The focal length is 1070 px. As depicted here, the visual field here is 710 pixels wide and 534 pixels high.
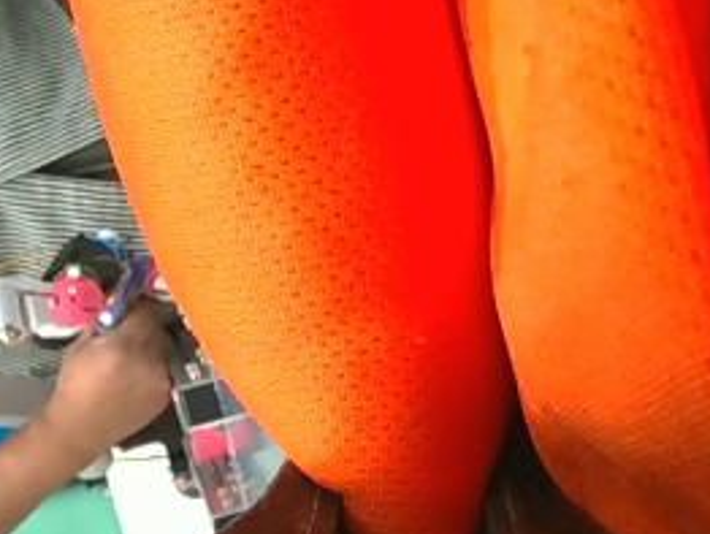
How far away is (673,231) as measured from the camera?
9.1 centimetres

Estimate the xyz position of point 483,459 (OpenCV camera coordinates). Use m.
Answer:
(0.014, 0.021, 0.113)

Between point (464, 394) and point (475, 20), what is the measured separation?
3.8cm

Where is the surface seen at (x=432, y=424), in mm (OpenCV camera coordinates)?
(8, 16, 107)

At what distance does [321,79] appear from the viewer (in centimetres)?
10.4

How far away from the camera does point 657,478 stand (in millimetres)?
98

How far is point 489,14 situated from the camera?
0.105 meters

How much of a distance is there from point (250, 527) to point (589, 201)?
0.044m

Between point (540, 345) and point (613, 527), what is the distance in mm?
20

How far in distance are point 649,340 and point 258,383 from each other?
0.041 metres

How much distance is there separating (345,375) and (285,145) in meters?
0.023

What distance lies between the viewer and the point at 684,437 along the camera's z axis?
94mm

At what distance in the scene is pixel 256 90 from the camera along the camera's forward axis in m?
0.104

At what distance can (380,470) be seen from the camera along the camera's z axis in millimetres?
107

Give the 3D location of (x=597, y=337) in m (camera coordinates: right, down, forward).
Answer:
(0.022, 0.007, 0.097)

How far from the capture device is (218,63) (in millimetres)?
104

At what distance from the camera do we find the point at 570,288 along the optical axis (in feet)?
0.322
